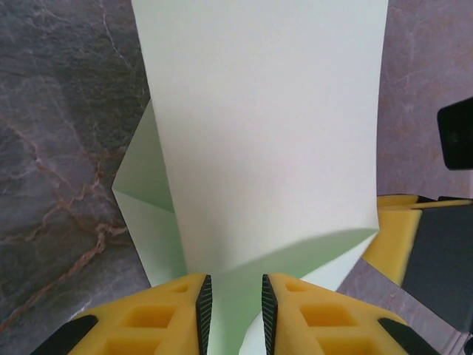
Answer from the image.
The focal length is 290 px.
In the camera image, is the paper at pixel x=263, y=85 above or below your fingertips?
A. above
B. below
A
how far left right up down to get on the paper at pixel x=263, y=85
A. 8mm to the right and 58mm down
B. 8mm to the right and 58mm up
B
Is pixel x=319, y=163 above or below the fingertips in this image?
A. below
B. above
B
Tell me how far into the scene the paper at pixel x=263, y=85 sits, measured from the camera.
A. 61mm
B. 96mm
B
